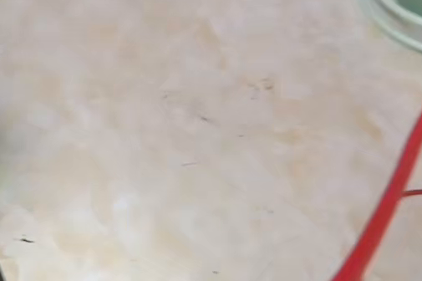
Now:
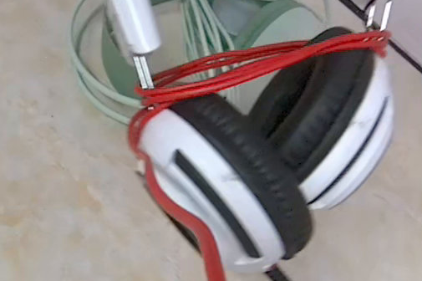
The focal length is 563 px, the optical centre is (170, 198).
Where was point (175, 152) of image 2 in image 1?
moved
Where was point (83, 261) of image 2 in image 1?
[361, 187]
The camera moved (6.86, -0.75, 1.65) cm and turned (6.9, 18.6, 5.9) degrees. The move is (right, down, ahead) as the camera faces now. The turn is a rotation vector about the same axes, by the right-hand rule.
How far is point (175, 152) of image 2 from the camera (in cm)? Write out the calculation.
Same point in image 1: it moved, so can't triangulate
Estimated depth ~ 26.6 cm
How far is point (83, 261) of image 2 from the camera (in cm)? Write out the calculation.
Same point in image 1: (361, 187)
Lens distortion: small
Corrected for the turn = (361, 187) rotated by (-6.9, -18.6, -5.9) degrees = (173, 245)
Shift in x = 173 - 83 = 90 px
Pixels from centre = 173 - 170 = 3 px
Depth = (focal length * move right - pixels from centre * move ahead) / shift = (563 * 6.86 - 3 * 1.65) / 90 = (3862.18 - 4.95) / 90 = 3857.23 / 90 = 42.9 cm
